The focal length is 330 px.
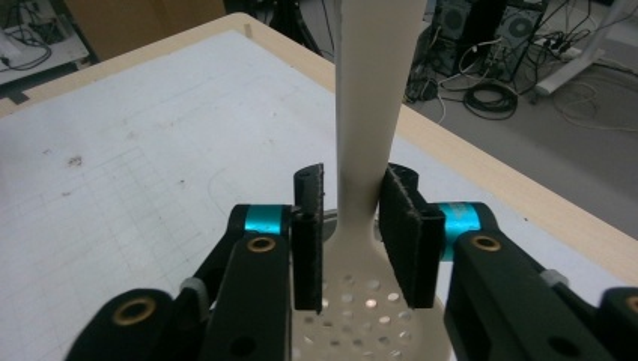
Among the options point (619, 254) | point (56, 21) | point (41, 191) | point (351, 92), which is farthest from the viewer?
point (56, 21)

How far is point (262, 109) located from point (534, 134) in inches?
50.02

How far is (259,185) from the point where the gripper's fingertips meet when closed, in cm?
27.6

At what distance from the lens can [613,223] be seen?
1045mm

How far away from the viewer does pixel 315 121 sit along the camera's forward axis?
44.7 centimetres

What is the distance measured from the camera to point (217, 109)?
472 millimetres

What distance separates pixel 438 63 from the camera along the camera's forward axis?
1566 millimetres

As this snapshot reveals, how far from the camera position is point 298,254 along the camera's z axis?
7.8 centimetres

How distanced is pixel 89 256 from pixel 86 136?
20.3 centimetres

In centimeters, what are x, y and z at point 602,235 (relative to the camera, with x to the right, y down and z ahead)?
(28.2, 5.5, 32.2)

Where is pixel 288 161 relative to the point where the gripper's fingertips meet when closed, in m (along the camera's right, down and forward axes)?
(-0.046, -0.029, 0.287)

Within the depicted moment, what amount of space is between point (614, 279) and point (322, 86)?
1.325ft

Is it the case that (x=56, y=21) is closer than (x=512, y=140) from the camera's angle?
No

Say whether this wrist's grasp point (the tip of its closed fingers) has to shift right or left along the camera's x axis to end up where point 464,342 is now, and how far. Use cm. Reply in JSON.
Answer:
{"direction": "right", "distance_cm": 1.9}

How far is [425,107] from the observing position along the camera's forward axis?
56.98 inches

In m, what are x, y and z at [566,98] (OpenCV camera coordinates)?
(1.098, -0.361, 1.439)

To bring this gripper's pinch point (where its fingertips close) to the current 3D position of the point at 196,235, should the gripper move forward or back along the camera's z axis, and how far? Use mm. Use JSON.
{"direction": "forward", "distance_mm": 226}

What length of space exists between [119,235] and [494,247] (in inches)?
14.70

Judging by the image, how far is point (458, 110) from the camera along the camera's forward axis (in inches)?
55.91

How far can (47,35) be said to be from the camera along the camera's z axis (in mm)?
1762

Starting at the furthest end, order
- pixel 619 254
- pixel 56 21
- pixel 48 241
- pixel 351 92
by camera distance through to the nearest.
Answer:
pixel 56 21
pixel 48 241
pixel 619 254
pixel 351 92

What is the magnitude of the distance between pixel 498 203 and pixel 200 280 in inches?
13.90

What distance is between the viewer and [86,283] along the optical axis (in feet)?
1.017

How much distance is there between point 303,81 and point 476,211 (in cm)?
46.2

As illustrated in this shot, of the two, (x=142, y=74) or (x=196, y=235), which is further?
(x=142, y=74)

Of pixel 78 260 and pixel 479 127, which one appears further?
pixel 479 127

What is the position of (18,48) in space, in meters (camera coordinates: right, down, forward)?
(-1.596, -0.698, 1.733)
